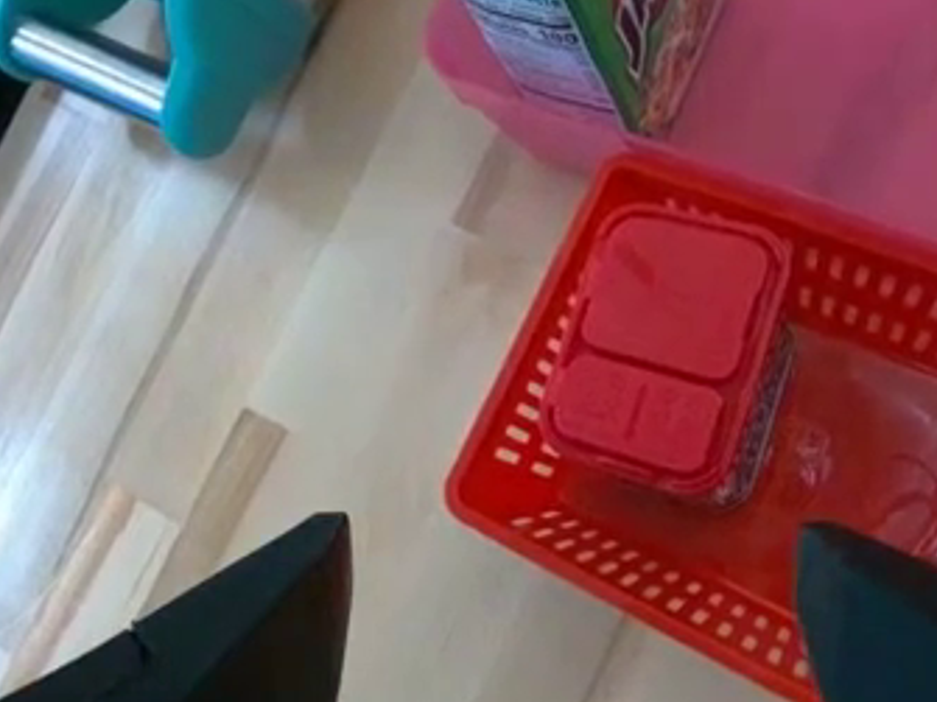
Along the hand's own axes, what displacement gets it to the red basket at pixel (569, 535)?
Right: 1.2 cm; down: 7.3 cm; forward: 14.0 cm.
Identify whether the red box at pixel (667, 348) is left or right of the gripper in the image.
Right.
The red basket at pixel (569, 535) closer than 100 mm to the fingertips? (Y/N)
N.
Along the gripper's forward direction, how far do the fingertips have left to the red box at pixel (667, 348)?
10.7 cm.
